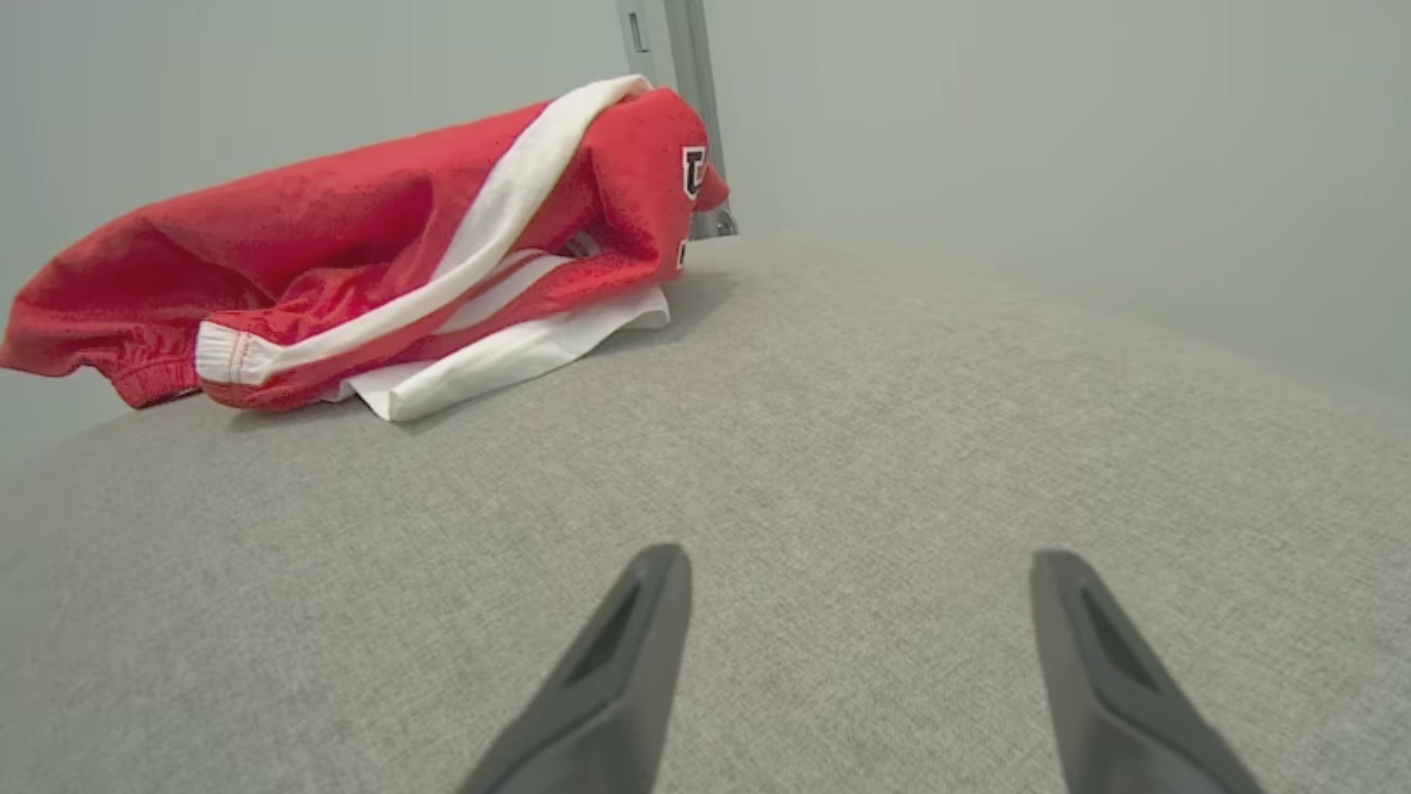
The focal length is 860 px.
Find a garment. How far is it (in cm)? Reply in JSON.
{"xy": [405, 271], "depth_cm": 35.4}
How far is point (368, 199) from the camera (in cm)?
34.0
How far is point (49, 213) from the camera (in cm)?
64.7
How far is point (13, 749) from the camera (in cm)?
22.5
